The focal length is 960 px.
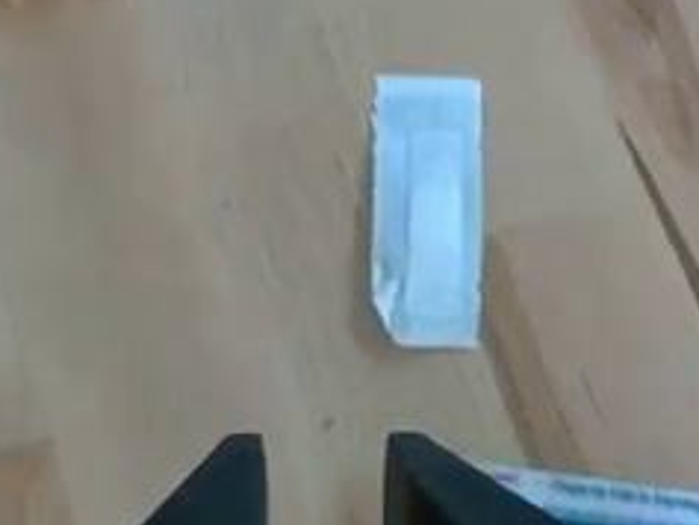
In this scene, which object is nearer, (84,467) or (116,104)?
(84,467)

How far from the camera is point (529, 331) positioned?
0.635 feet

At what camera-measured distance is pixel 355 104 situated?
20.8 centimetres

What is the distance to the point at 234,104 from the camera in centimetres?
20.8

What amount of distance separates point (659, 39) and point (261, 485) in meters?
0.161

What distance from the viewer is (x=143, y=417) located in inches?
7.27

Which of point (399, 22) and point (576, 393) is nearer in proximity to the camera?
point (576, 393)

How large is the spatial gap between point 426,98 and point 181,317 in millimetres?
69

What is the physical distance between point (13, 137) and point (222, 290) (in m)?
0.058

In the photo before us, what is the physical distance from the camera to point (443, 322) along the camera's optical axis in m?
0.191

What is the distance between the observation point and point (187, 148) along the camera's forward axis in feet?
0.668

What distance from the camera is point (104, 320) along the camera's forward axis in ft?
0.626

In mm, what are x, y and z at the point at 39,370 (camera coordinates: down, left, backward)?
(21, 62, -187)

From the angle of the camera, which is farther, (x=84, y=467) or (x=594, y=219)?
(x=594, y=219)

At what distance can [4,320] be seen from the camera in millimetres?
190

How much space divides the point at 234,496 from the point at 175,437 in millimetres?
101

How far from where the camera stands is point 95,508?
178 millimetres

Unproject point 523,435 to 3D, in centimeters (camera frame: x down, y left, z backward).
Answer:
(3.3, -3.3, -18.7)

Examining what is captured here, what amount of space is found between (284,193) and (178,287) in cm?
3.0

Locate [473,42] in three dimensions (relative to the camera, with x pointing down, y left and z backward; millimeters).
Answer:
(-47, -26, -214)

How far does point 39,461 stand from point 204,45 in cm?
9.5
